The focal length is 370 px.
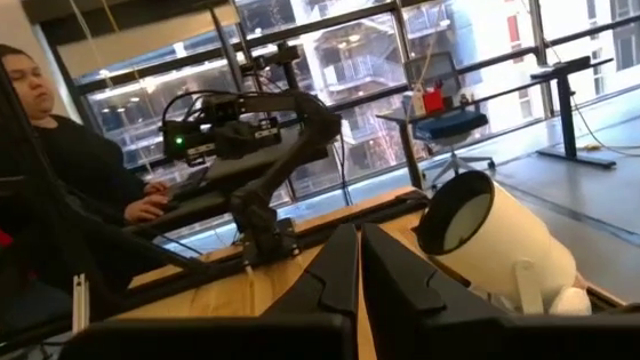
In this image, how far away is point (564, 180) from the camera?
9.013 feet

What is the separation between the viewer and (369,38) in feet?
12.11

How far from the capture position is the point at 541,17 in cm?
389.7

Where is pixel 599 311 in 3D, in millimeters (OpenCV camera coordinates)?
(305, 143, 392)

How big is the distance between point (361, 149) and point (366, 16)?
1328 mm

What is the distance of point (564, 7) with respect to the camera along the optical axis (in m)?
3.91

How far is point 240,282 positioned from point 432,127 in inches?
102.54

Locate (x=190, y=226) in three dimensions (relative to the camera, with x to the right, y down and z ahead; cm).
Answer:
(-43.2, 15.6, 124.4)

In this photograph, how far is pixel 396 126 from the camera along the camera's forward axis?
386.5cm

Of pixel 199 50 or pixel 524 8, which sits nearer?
pixel 199 50

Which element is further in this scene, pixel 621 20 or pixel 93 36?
pixel 621 20

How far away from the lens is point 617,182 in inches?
97.24

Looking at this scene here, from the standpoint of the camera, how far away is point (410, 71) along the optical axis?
348.5cm

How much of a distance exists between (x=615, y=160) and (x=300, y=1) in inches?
119.07

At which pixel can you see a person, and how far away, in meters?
(80,157), 1.313 meters

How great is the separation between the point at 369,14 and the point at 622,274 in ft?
9.93

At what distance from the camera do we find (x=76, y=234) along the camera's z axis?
72.7 centimetres

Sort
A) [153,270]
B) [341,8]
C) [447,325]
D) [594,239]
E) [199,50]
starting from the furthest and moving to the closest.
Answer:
[341,8]
[199,50]
[594,239]
[153,270]
[447,325]
